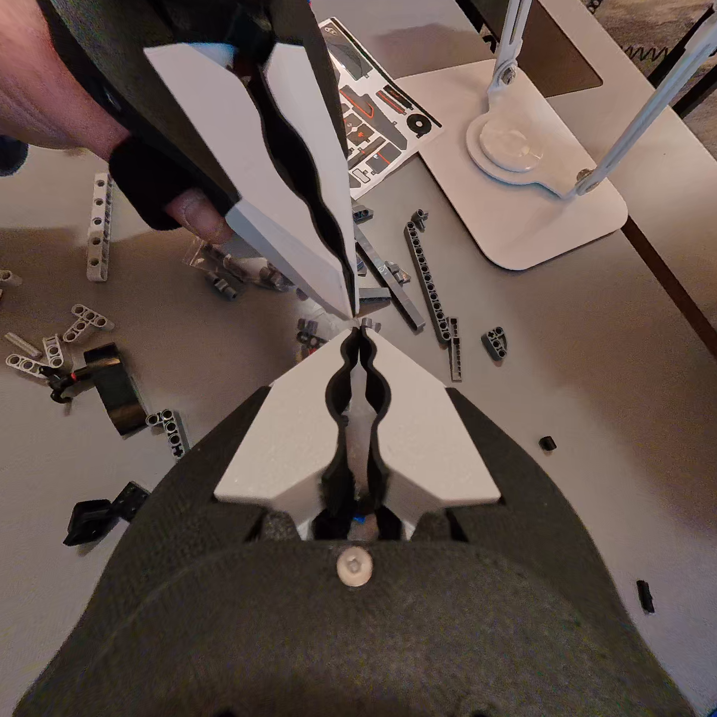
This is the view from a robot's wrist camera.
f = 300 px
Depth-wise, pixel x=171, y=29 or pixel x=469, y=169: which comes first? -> pixel x=171, y=29
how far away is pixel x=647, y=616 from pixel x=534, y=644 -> 25.2 centimetres
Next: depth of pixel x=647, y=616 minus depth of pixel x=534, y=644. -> 15.0 centimetres
